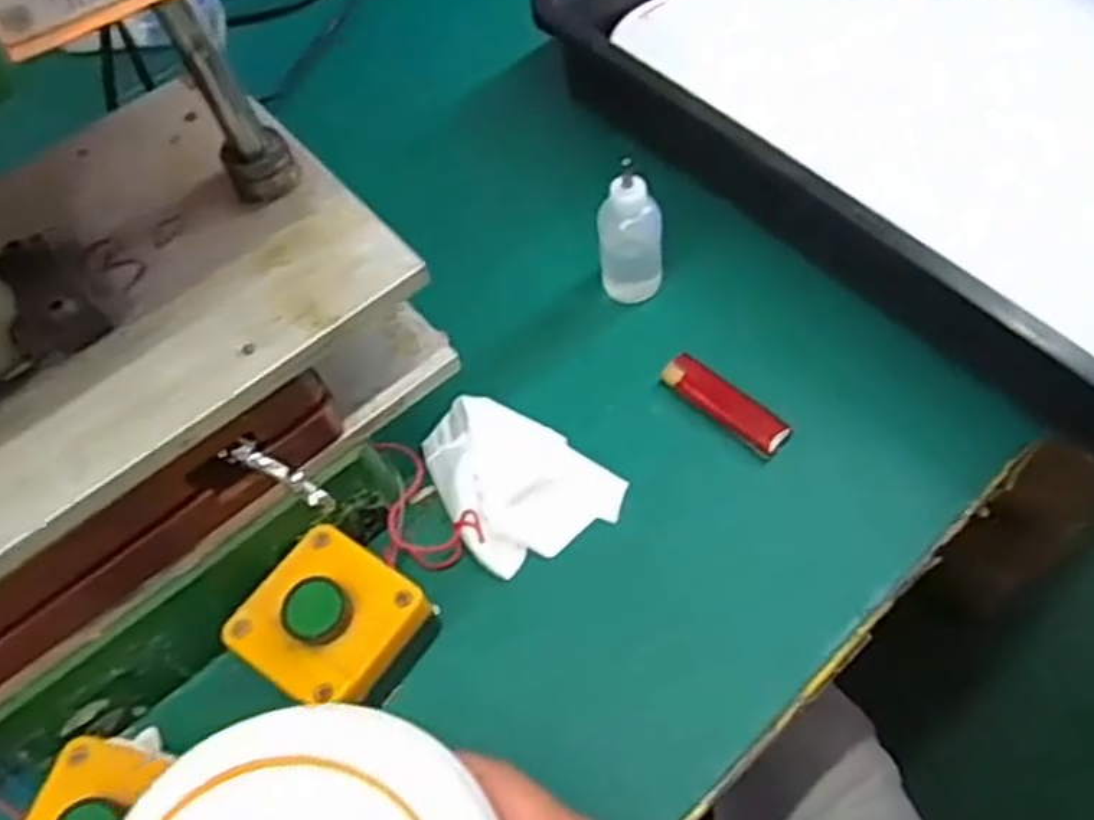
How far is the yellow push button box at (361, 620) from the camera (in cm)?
43.4
